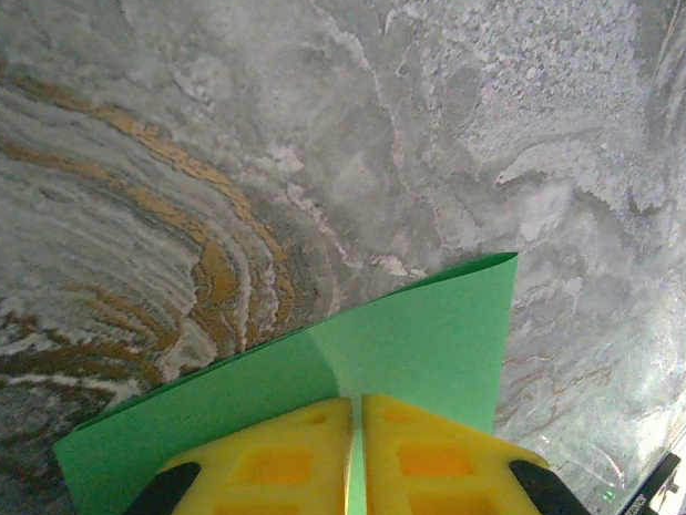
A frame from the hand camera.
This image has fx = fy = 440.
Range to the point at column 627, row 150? 0.138 meters
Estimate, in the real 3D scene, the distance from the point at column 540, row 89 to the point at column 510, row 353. 0.077 meters
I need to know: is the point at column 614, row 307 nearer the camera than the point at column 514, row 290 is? Nope
